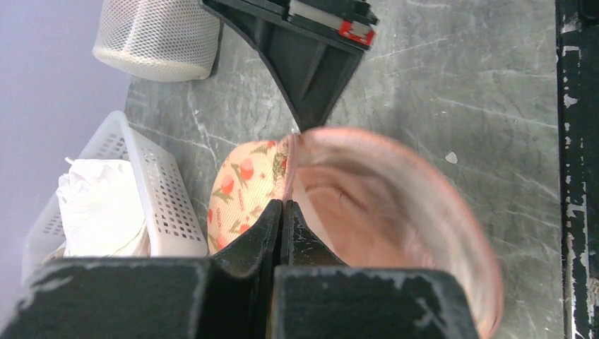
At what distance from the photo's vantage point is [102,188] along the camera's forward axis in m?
0.438

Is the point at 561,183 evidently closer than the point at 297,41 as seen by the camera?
No

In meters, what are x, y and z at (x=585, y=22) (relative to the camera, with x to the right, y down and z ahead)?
(0.218, -0.113, 0.230)

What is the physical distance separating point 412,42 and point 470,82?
0.073m

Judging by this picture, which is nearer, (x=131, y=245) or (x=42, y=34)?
(x=131, y=245)

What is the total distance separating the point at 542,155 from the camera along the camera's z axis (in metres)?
0.230

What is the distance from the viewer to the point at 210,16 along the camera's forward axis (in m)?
0.452

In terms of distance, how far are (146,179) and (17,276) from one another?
376 millimetres

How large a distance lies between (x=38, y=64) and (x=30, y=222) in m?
0.279

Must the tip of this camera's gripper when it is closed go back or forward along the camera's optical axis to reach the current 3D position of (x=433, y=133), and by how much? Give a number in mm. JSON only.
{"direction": "forward", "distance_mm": 130}

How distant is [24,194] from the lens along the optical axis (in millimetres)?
521

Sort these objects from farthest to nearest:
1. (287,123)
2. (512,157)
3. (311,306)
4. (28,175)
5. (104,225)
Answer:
(28,175)
(104,225)
(287,123)
(512,157)
(311,306)

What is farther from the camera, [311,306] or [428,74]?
[428,74]

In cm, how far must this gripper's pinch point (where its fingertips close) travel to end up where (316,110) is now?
9.9

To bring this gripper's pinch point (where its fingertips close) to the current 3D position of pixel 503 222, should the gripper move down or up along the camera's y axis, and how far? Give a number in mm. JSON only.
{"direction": "down", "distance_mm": 23}

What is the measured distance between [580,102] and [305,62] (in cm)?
20.6

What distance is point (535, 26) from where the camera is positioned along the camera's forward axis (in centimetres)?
24.9

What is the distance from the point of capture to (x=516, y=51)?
9.96 inches

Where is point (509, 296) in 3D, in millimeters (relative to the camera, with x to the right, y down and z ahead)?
(157, 93, 225)

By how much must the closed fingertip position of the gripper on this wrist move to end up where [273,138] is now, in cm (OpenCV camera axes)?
(-2.5, -5.9, 23.8)

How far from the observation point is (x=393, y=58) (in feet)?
1.033

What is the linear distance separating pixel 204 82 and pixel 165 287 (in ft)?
1.678

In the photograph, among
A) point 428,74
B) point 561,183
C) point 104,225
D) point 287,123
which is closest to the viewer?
point 561,183

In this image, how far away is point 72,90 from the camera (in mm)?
575

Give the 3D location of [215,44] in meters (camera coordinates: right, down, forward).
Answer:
(-0.129, -0.196, 0.470)

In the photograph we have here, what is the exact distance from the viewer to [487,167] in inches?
9.82

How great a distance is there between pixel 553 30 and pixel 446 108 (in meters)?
0.095
